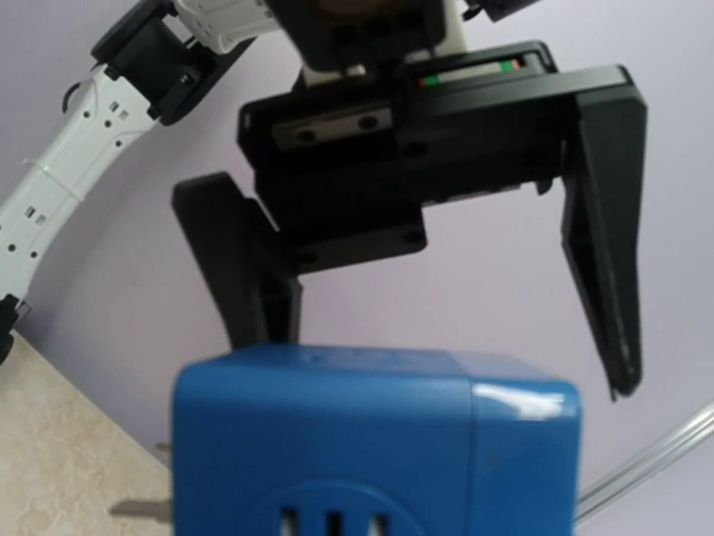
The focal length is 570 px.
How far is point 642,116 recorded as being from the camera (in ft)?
0.45

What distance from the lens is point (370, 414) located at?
0.242 ft

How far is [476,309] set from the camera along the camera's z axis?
0.67m

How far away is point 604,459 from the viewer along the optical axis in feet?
2.57

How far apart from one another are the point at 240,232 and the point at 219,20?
0.30 meters

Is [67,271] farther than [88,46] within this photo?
Yes

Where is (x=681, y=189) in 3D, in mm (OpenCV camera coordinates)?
(403, -96, 634)

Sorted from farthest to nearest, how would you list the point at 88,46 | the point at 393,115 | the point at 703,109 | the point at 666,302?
the point at 666,302 > the point at 703,109 > the point at 88,46 > the point at 393,115

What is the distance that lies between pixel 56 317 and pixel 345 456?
677mm

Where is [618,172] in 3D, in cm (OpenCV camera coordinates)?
(6.9, -2.5, 13.7)

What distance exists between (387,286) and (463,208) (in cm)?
12.4

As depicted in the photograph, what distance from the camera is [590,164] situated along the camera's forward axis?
0.14 metres

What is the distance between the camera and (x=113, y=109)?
417 millimetres

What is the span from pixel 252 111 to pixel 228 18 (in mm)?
264

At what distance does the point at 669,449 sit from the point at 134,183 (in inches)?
32.15

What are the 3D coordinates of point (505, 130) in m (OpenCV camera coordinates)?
(0.044, -0.039, 0.156)

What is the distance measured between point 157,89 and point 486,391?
433 millimetres

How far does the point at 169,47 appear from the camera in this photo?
1.415ft

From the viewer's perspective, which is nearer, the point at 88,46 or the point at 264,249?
the point at 264,249

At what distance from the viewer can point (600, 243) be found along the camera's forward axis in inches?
5.38

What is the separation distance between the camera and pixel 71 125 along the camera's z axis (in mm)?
397

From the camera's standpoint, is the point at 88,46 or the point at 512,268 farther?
the point at 512,268

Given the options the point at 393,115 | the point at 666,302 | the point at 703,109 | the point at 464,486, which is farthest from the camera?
the point at 666,302
